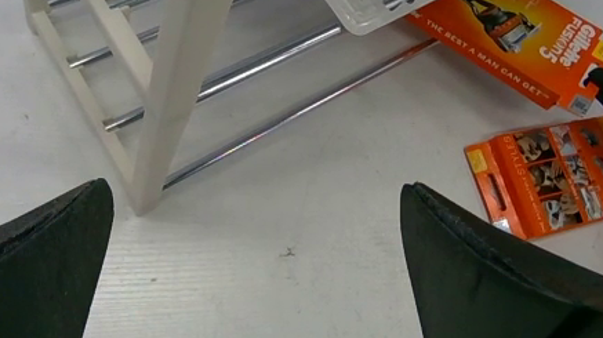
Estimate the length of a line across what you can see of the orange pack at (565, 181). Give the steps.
True size ≈ 9.7 cm
Edge pixels: (552, 126), (577, 225)
Size in pixels = √((577 - 552)² + (225 - 126)²) = 102 px
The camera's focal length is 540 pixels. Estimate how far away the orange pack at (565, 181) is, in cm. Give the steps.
Depth = focal length × true size / size in pixels = 540 × 9.7 / 102 = 51.4 cm
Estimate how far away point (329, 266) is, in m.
0.439
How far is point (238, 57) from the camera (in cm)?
49.0
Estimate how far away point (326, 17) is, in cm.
53.5
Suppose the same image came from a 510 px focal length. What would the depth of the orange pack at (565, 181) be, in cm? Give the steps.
Depth = focal length × true size / size in pixels = 510 × 9.7 / 102 = 48.5 cm
